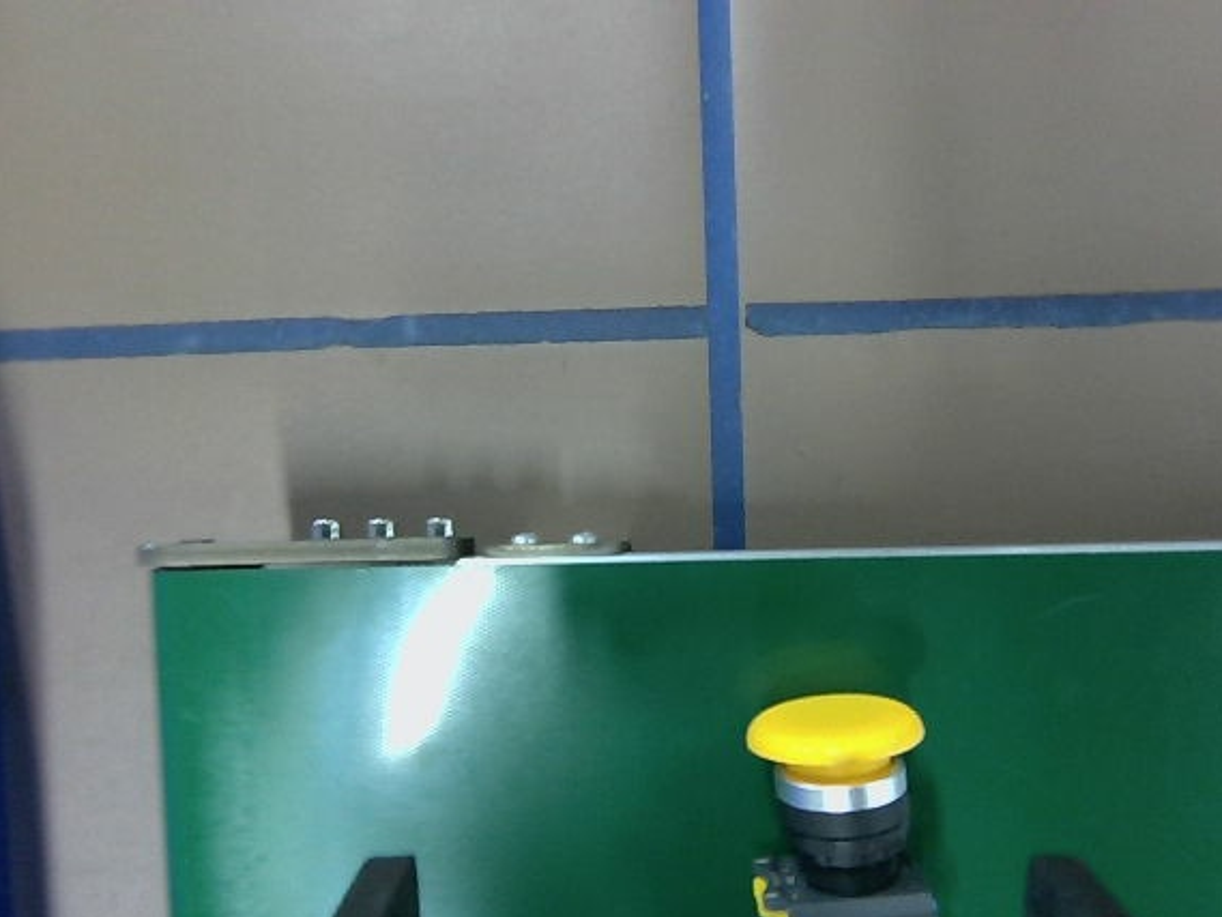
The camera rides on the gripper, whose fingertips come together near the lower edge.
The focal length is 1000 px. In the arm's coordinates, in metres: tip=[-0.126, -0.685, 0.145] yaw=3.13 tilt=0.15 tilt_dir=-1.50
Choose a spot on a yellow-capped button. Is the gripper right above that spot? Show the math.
Yellow-capped button: at (832, 739)
Spot straight below the gripper: (713, 767)
Offset right in the picture ≈ 0.028 m
Offset up in the picture ≈ 0.007 m
Picture right, in the arm's axes = (cos(yaw), sin(yaw)) = (cos(3.13), sin(3.13)) = (-1.000, 0.012)
Picture up, in the arm's axes = (-sin(yaw), cos(yaw)) = (-0.012, -1.000)
Move = offset right · picture right + offset up · picture up = 0.028 · (-1.000, 0.012) + 0.007 · (-0.012, -1.000) = (-0.028, -0.007) m
New position = tip + move = (-0.126, -0.685) + (-0.028, -0.007) = (-0.154, -0.692) m
Length of the move = √((-0.028)² + (-0.007)²) = 0.029 m
Lined up (within 0.02 m)? 0.029 ≥ 0.02, so no
